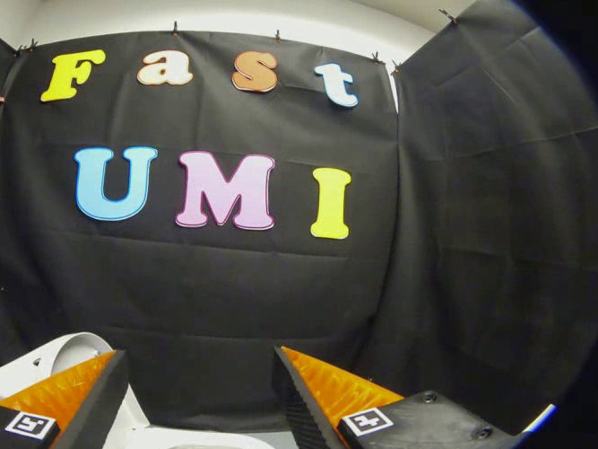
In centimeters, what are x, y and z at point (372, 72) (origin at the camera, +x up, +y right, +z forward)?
(98.3, 50.7, 146.9)

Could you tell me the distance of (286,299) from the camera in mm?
1054

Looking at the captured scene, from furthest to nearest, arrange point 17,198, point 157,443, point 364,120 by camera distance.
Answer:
point 364,120, point 17,198, point 157,443

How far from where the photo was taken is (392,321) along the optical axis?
3.709ft

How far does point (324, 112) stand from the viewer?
1.29 metres

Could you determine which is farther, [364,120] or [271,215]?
[364,120]

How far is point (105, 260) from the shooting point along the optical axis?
0.85m

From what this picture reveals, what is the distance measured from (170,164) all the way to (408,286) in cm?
107.9

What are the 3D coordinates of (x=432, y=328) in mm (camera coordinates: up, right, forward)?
(-410, 527, 950)

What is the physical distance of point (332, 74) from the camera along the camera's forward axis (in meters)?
1.37

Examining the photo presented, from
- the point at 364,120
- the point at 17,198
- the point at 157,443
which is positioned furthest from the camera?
the point at 364,120

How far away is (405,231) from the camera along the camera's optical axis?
1.22 meters

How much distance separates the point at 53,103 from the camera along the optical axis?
0.85 metres

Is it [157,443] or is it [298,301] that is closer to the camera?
[157,443]

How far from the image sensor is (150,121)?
1006 millimetres

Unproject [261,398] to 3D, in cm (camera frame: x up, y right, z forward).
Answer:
(-80.9, -9.3, 100.8)

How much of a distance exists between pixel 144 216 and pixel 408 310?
1.09 m

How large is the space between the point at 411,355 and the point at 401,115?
1.26m

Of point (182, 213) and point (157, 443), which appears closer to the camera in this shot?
point (157, 443)

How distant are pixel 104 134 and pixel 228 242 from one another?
0.70 meters

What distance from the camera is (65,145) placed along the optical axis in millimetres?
851

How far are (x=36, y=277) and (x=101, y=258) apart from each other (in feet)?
1.04

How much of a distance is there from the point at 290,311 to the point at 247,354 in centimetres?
24.8
